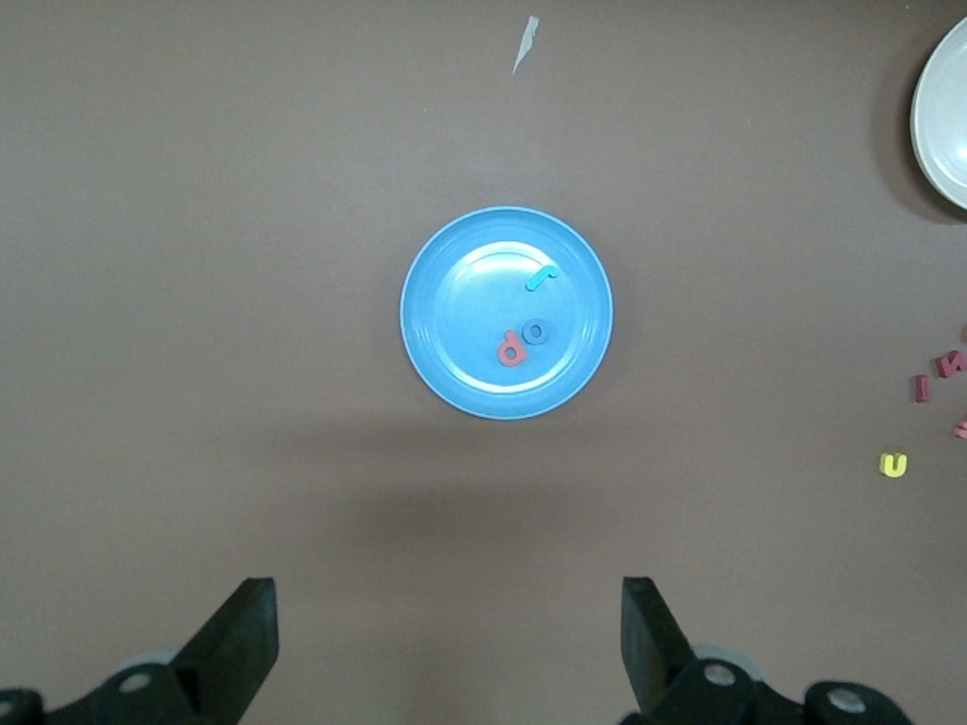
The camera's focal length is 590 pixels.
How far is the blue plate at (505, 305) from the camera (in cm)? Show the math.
Actual span ≈ 19.7 cm
Edge pixels: (506, 207), (506, 419)
Span in pixels = 419 − 207 = 212 px
Depth = focal length × actual span ÷ span in pixels = 590 × 19.7 ÷ 212 = 54.8 cm
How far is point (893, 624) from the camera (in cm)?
63.2
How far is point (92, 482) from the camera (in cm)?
56.9
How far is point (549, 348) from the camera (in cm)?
56.9
